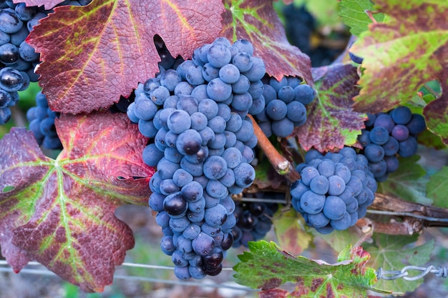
The brown woody stem located at (x=274, y=155) is roughly 0.9 cm across.
The breadth of the small grape bunch located at (x=333, y=189) is about 6.5 cm.
The brown woody stem located at (x=274, y=155) has a depth from the camera of 52.7 cm.
The actual distance between the large grape bunch located at (x=200, y=149) and the small grape bunch located at (x=333, y=189) is close to 11.4 cm.
Going straight from the brown woody stem located at (x=274, y=155) to the grapevine leaf located at (x=332, y=110) covers 6.7 cm.
The longest visible dimension of the large grape bunch located at (x=200, y=149) is 15.5 cm.
Of the two, the large grape bunch located at (x=200, y=149) and the grapevine leaf located at (x=332, y=110), the one nearest the camera is the large grape bunch.
From the viewpoint of this photo, the small grape bunch located at (x=333, y=189) is 50.7 cm away.
